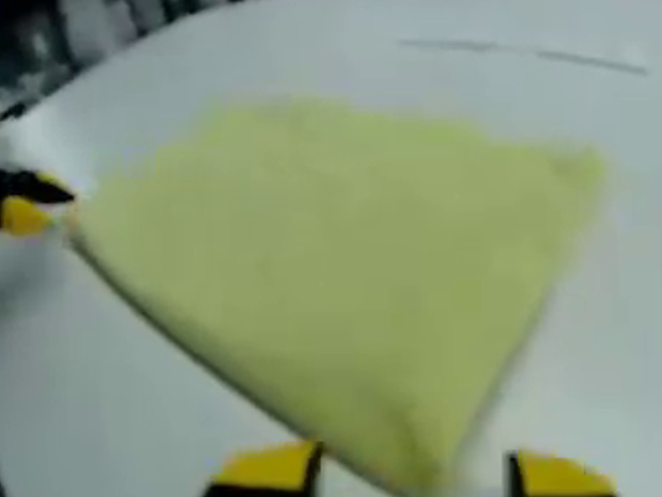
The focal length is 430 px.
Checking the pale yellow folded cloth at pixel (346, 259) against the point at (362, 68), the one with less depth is the pale yellow folded cloth at pixel (346, 259).
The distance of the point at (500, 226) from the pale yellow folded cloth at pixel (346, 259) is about 7.7 cm.
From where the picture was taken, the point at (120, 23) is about 459.5 cm away.
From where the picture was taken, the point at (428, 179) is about 24.0 cm away.
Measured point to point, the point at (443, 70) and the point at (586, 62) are 15.0 cm apart.
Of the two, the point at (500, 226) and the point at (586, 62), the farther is the point at (586, 62).
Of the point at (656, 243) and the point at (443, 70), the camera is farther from the point at (443, 70).
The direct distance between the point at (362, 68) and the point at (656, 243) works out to 36.5 cm.
